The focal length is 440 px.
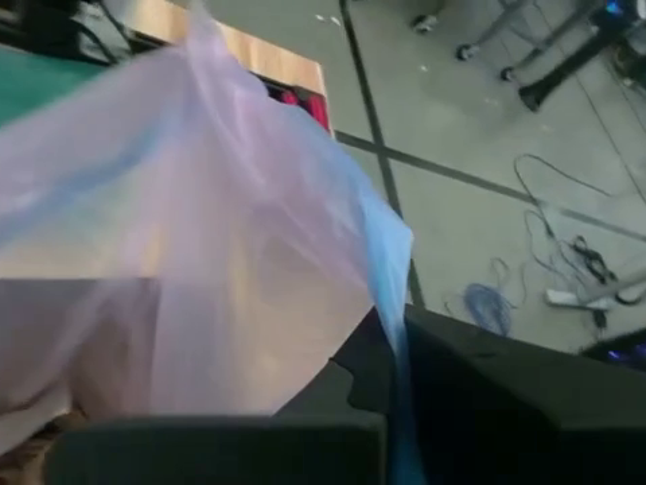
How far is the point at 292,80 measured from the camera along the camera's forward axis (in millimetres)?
751

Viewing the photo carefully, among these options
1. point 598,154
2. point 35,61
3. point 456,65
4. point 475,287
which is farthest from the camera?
point 598,154

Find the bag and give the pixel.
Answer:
[380, 288]

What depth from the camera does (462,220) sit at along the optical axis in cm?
235.0

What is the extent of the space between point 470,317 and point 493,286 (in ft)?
1.011

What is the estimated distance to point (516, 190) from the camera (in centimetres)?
284.5

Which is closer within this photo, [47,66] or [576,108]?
[47,66]

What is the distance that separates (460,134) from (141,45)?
2.528 m

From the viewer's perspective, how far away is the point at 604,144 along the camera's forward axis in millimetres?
4250

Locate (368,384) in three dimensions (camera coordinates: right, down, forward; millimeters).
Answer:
(7, 22, 66)

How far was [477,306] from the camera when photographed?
6.788ft

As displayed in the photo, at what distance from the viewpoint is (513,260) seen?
243.8cm

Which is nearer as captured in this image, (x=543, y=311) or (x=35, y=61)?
(x=35, y=61)

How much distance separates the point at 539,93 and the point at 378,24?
5.261ft

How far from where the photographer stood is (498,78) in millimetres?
3607

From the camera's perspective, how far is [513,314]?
2.202 m

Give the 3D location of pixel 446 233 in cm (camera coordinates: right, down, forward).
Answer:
(63.4, -4.5, 220.8)

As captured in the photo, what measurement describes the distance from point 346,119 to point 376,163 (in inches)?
10.78
